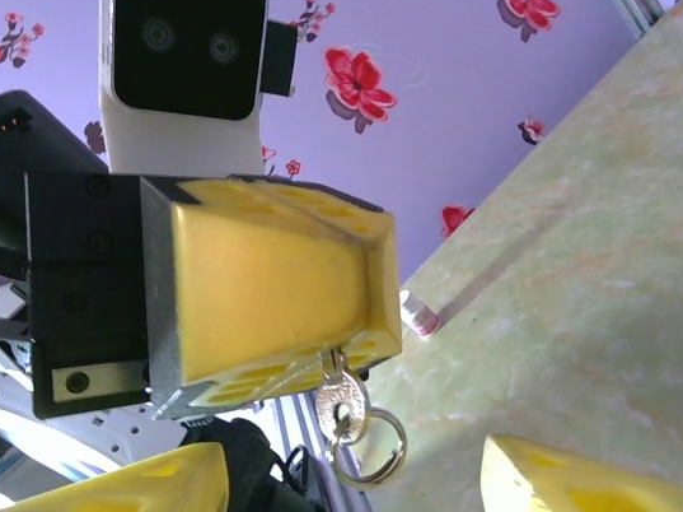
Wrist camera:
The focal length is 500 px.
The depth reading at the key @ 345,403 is 8.9 cm.
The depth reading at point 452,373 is 45.8 cm.
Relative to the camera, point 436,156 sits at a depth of 72.3 cm.
